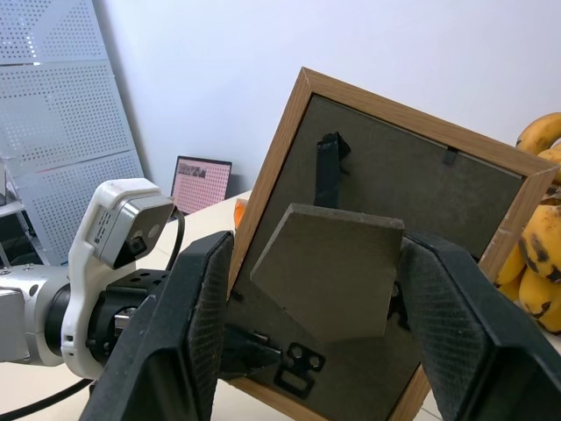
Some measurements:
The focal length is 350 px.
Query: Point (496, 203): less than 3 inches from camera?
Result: no
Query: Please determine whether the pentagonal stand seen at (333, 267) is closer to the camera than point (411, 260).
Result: no
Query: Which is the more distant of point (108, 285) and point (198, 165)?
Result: point (198, 165)
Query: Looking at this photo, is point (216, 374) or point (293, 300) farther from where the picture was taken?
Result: point (293, 300)
